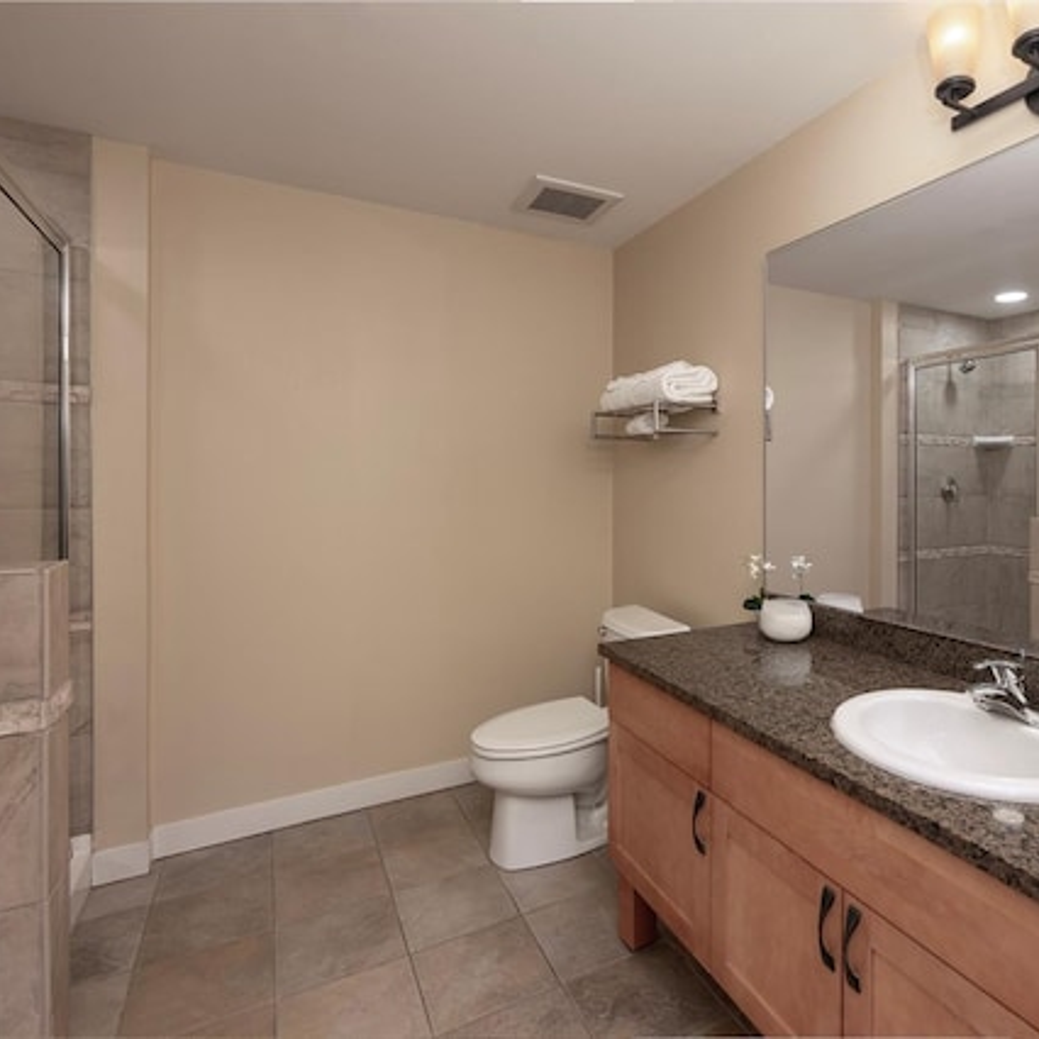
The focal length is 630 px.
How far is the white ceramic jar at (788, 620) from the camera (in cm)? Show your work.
Edge pixels: (757, 620), (813, 620)
Actual span ≈ 16.3 cm
Apparent span = 813 - 757 = 56 px
Depth = focal length × actual span / apparent span = 630 × 16.3 / 56 = 183.4 cm
